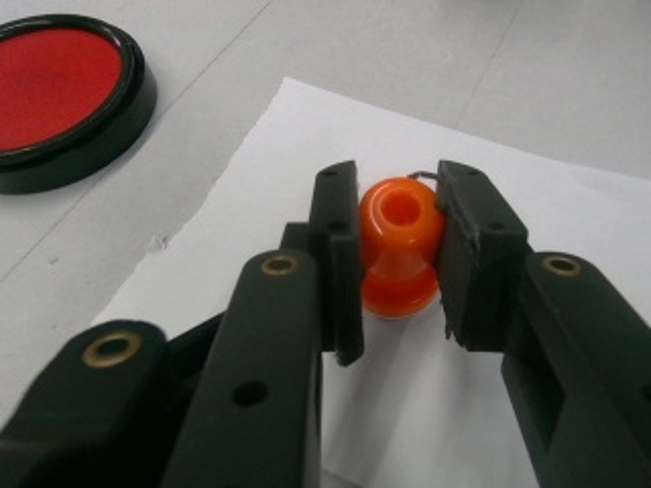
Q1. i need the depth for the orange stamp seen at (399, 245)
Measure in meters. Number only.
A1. 0.090

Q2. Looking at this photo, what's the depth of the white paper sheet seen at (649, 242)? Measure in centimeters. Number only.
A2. 11.5

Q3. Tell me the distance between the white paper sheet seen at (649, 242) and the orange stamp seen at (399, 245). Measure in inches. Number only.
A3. 3.1

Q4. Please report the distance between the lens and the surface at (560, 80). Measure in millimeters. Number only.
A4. 148

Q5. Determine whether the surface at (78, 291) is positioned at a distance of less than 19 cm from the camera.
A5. Yes.

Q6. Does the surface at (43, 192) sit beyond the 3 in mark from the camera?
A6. Yes.

